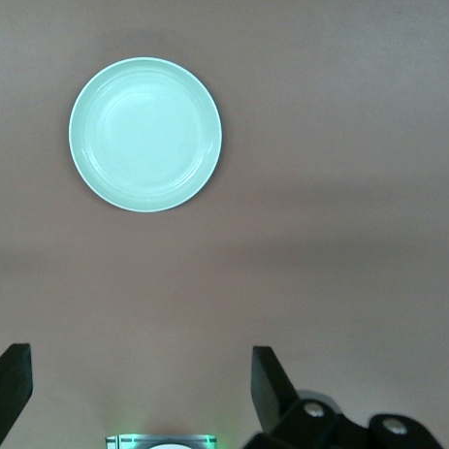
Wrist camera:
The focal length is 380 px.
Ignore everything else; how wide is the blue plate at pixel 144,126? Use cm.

19.7 cm wide.

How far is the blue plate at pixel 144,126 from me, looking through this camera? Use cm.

The depth is 50.4 cm.

